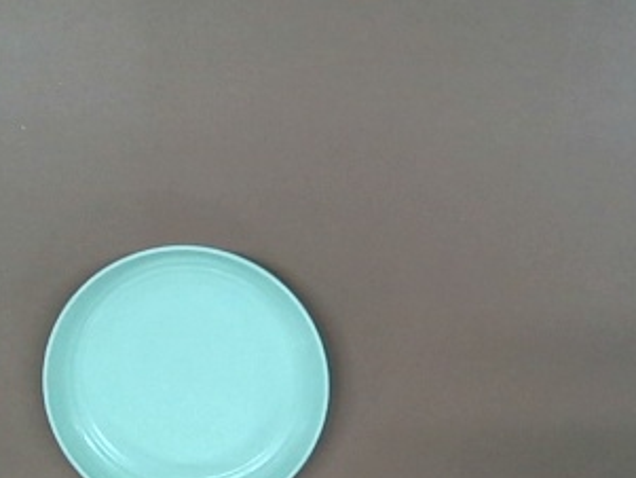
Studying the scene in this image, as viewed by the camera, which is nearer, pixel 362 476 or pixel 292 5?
pixel 292 5

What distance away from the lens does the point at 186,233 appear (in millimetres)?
571

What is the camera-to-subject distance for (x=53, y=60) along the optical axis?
0.556 m

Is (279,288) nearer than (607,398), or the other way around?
(279,288)

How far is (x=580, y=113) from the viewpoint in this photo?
1.865 ft

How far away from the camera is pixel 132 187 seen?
1.859 feet

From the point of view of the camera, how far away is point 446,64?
22.15 inches

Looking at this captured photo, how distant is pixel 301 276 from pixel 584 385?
219 millimetres

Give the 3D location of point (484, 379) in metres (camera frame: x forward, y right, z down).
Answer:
(0.587, 0.120, 0.102)

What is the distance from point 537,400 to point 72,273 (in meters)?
0.345

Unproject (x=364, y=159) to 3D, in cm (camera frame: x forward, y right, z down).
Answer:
(56.8, 3.1, -5.3)

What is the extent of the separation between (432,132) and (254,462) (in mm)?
265

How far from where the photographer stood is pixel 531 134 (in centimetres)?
56.9

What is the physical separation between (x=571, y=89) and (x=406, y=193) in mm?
130

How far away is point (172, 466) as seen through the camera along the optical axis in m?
0.582

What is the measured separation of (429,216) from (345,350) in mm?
111

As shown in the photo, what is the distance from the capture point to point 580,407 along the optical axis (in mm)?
591

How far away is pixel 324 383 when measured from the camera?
56.2 cm

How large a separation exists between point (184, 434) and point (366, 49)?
0.975 ft

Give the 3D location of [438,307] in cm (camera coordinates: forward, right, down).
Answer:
(58.1, 8.5, 4.9)
